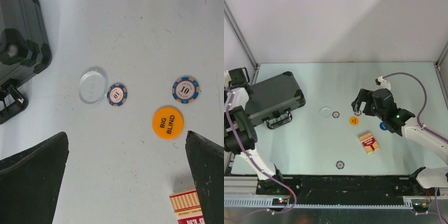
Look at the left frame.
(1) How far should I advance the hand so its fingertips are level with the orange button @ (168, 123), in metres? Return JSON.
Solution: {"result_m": 0.102}
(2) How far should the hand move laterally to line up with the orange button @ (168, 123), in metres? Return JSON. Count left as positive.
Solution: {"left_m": -0.063}
